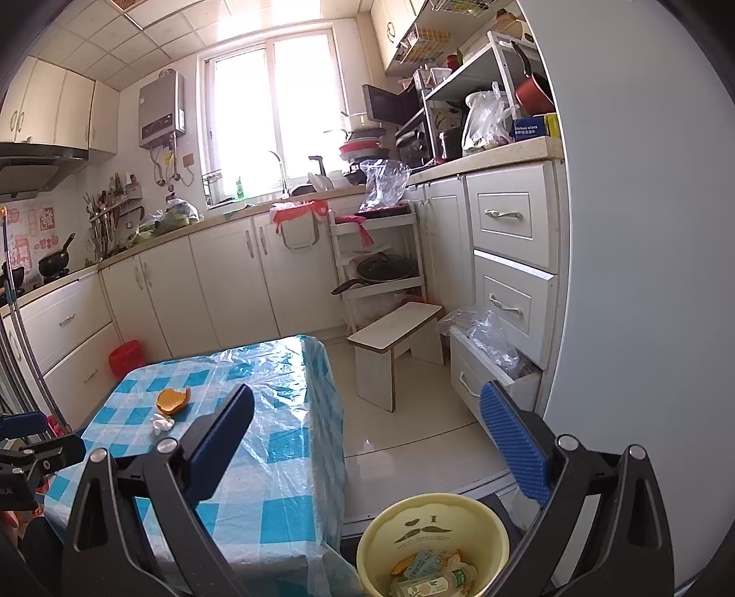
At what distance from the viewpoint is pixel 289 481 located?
25.8 centimetres

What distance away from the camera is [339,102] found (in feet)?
5.336

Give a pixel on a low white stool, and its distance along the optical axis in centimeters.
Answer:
[395, 335], 92.5 centimeters

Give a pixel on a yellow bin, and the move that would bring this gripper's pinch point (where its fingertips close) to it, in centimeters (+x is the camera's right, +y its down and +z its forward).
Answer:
(432, 542), offset (13.3, 44.7, 29.3)

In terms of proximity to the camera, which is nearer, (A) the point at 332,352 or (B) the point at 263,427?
(B) the point at 263,427

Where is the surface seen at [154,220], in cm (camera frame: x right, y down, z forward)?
(-121.3, -49.9, 121.8)

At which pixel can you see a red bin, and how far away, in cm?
[127,358], 114.2 cm

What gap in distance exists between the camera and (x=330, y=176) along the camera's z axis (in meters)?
1.711

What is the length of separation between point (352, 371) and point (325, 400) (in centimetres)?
54.7

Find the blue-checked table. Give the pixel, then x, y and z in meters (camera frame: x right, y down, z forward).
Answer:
[285,441], at (-0.104, 0.170, 0.321)

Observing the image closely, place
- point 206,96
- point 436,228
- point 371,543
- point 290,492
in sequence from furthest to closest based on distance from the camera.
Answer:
point 206,96 > point 436,228 > point 371,543 > point 290,492

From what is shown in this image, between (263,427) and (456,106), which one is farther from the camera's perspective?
(456,106)

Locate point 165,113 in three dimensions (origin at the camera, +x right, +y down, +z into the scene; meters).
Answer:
(-1.398, -1.351, 1.215)

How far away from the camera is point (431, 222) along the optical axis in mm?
1033

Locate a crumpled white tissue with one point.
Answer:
(162, 423)

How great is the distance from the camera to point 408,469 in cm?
70.3

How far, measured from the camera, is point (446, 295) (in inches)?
41.49

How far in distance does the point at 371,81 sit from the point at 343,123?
0.410m

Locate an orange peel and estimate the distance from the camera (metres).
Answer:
(172,400), 0.396 metres

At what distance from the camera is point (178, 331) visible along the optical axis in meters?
1.375

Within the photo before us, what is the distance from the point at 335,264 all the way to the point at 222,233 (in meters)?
0.612

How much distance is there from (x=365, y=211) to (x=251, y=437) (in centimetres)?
99.0

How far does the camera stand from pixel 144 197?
4.938 ft
